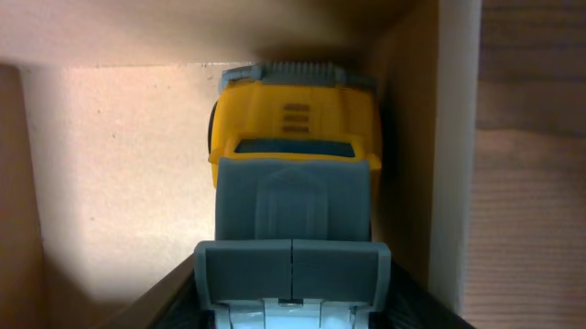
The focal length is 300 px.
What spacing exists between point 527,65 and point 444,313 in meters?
0.16

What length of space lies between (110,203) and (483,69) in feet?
0.72

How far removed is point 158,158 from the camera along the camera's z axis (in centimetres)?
16.4

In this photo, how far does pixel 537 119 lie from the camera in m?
0.16

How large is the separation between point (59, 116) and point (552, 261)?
0.29 m

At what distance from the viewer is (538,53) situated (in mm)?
156

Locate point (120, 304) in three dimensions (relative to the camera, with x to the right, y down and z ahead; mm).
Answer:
(-102, 85, 177)

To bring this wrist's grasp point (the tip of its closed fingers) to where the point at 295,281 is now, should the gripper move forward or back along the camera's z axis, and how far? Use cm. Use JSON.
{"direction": "back", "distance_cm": 2.6}

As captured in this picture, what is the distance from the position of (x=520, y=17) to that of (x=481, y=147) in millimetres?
70

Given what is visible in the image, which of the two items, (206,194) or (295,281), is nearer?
(295,281)

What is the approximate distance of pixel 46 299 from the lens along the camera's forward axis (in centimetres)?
17.4

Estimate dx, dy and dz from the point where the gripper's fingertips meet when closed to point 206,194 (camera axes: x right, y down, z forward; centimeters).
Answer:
(-4.7, -1.8, 7.1)

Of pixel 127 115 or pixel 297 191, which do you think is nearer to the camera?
pixel 297 191

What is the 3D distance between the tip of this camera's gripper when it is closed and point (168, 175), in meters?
0.10

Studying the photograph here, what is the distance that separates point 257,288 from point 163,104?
0.12m

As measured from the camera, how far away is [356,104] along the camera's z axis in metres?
0.09

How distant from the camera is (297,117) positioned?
0.296 ft

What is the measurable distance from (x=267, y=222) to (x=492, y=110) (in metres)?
0.15

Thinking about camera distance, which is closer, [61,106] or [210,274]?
[210,274]

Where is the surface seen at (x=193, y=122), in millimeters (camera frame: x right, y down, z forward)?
(-52, -22, 160)

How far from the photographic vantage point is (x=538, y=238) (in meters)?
0.17

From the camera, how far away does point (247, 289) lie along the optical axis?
0.228 feet

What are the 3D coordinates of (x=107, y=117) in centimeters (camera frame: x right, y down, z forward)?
(-9.9, -2.5, 16.0)

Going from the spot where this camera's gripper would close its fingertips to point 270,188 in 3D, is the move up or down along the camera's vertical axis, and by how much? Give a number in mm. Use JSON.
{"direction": "up", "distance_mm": 28}

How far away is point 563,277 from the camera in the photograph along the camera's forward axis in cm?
17.2
